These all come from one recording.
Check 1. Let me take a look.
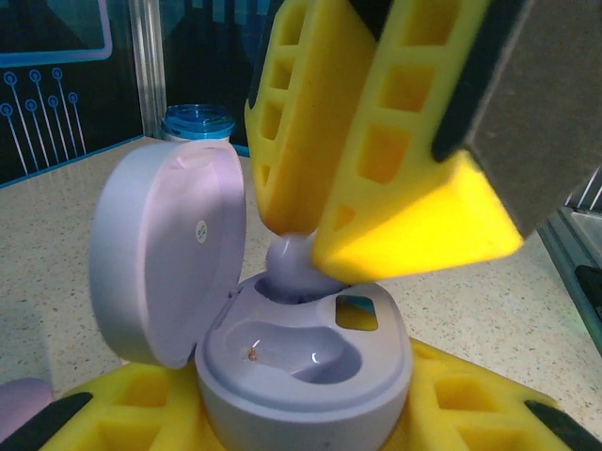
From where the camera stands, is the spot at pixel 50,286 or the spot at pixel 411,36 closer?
the spot at pixel 411,36
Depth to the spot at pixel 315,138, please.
92 millimeters
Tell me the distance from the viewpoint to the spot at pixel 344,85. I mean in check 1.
92 millimeters
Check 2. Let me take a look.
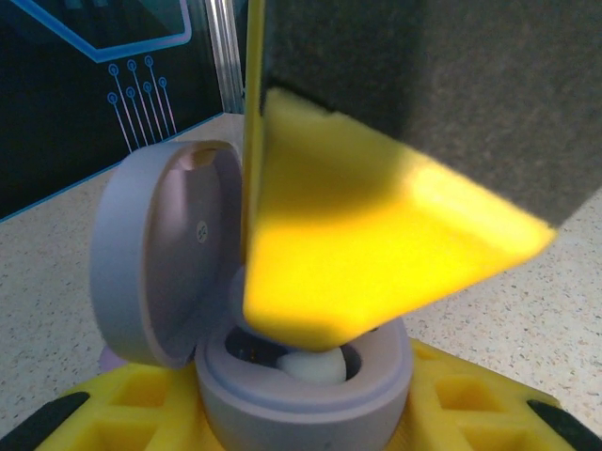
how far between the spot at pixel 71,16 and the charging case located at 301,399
630 millimeters
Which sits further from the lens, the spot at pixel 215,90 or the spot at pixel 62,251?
the spot at pixel 215,90
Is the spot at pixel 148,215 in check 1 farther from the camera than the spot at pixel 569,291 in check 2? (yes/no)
no
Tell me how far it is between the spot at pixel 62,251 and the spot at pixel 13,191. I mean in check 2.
178 millimeters
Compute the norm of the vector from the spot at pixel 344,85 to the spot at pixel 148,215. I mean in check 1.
63 millimeters
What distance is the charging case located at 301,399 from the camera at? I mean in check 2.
51 millimeters
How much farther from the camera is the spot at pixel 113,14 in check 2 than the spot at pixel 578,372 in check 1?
253 millimeters
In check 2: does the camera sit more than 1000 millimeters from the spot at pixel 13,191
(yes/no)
no
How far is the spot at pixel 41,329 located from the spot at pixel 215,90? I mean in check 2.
618 millimeters
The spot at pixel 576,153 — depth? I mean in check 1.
67 millimeters
